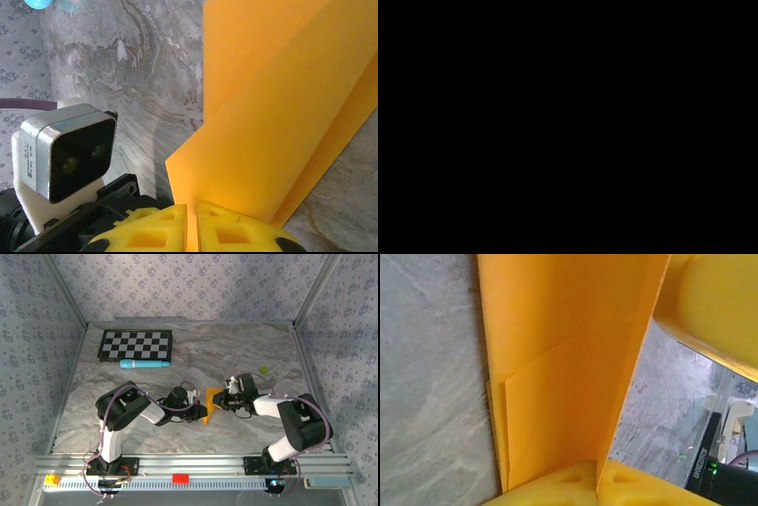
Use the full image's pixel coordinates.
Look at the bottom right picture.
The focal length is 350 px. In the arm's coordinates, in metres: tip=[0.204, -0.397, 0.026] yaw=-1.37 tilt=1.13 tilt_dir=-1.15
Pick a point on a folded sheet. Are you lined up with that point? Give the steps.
Folded sheet: pixel (566, 284)
Where the gripper would land if lowered straight down: (556, 469)
Error right in the image ≈ -0.008 m (measured parallel to the ground, though from here the point appears right of the landing spot)
Error up in the image ≈ 0.051 m
Image right, in the arm's axes = (cos(yaw), sin(yaw)) = (cos(-1.37), sin(-1.37)) = (0.199, -0.980)
Image up, in the arm's axes = (-sin(yaw), cos(yaw)) = (0.980, 0.199)
Move = error right × image right + error up × image up = -0.008 × (0.199, -0.980) + 0.051 × (0.980, 0.199) = (0.048, 0.018) m
Goal = tip + move = (0.204, -0.397) + (0.048, 0.018) = (0.252, -0.379) m
Length of the move = √(0.048² + 0.018²) = 0.051 m
Lined up (within 0.02 m)? 0.051 ≥ 0.02, so no
